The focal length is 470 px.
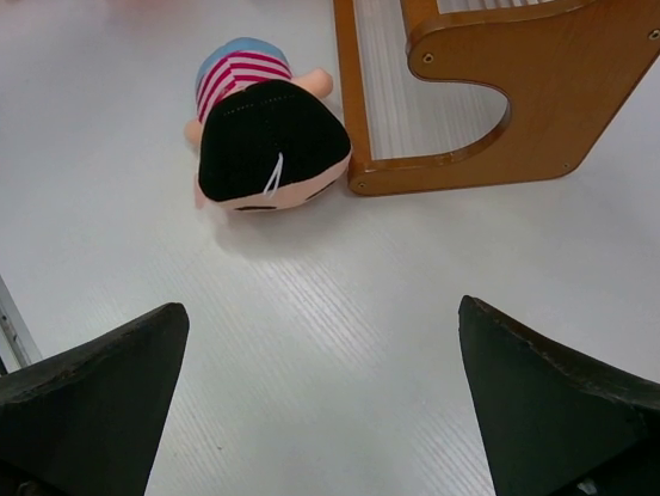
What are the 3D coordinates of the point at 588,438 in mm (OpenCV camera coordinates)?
(40, 29, 71)

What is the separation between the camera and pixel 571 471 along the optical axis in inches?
3.03

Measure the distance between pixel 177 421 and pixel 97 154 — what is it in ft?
0.864

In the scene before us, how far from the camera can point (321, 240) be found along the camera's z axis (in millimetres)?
395

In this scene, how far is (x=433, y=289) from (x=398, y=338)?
49 mm

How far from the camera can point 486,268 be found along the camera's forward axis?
1.223ft

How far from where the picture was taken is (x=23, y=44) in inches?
20.47

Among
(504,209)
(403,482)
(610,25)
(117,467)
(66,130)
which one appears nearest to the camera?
(117,467)

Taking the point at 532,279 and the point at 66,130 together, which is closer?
the point at 532,279

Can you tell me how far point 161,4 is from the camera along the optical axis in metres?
0.528

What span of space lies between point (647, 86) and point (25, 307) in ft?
1.919

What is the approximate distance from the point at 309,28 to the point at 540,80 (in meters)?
0.287

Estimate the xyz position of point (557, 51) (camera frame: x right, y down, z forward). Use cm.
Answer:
(13.0, -11.2, 26.5)

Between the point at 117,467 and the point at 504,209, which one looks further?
the point at 504,209

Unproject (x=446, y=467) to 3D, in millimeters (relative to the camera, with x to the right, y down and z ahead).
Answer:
(80, 150, 318)

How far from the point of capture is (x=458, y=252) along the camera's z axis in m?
0.380

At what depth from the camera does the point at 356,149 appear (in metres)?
0.398

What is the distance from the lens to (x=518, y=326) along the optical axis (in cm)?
11.4

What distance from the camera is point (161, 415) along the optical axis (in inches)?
5.08

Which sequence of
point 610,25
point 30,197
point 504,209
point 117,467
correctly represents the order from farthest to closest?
point 30,197 > point 504,209 > point 610,25 > point 117,467

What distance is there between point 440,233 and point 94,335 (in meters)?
0.292

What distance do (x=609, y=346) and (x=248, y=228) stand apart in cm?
29.6

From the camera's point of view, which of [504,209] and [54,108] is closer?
[504,209]
